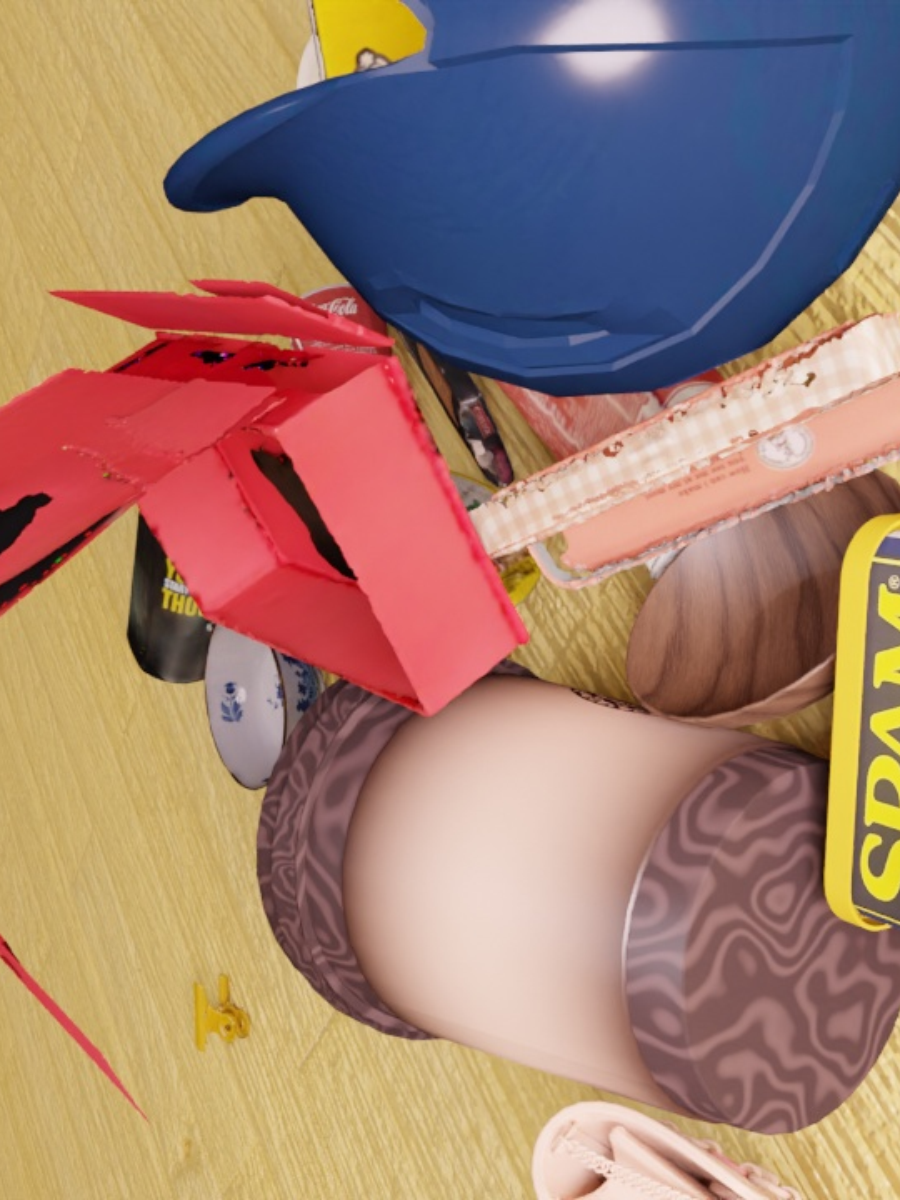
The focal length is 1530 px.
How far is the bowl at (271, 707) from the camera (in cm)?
95.3
